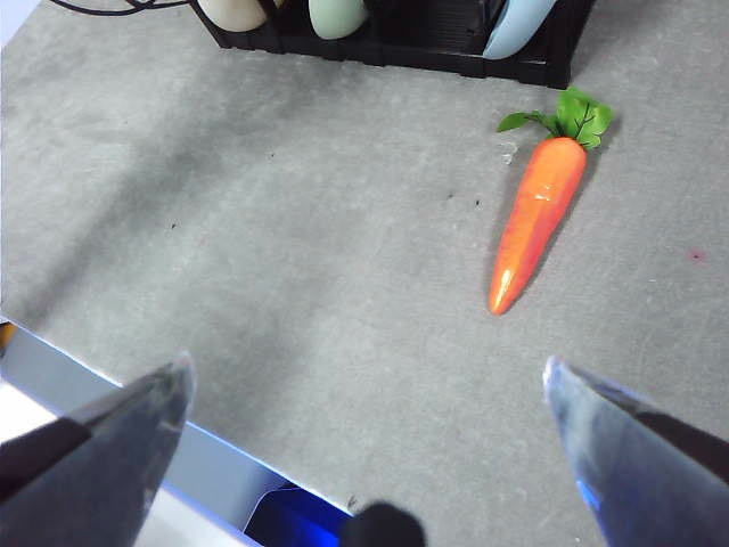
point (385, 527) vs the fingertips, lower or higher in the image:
lower
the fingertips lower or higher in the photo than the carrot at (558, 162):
lower
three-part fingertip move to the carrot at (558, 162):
13.5 cm right, 1.1 cm up, 26.1 cm forward
